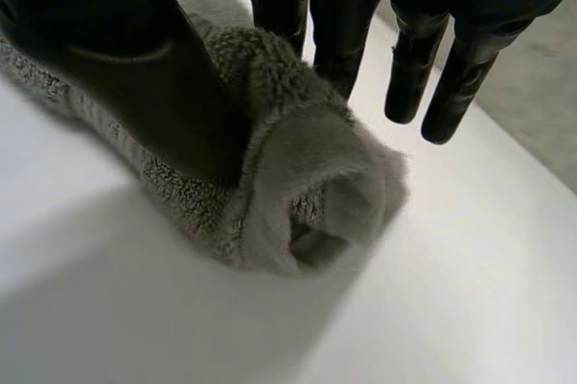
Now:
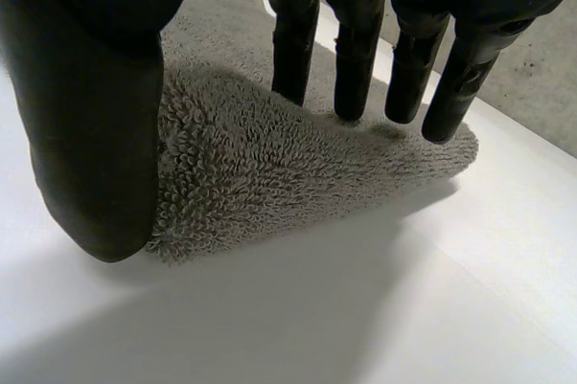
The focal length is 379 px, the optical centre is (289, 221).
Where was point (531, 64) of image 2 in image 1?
out of view
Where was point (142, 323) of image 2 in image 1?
out of view
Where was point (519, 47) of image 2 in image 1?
out of view
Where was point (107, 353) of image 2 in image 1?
out of view
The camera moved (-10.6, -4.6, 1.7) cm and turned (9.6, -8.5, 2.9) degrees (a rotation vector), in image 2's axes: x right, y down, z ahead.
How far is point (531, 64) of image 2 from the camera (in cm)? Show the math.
Match in image 1: out of view, so can't triangulate
Depth by eye ≈ 57.9 cm
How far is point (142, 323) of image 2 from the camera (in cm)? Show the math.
Match in image 1: out of view, so can't triangulate
Depth by eye ≈ 21.3 cm
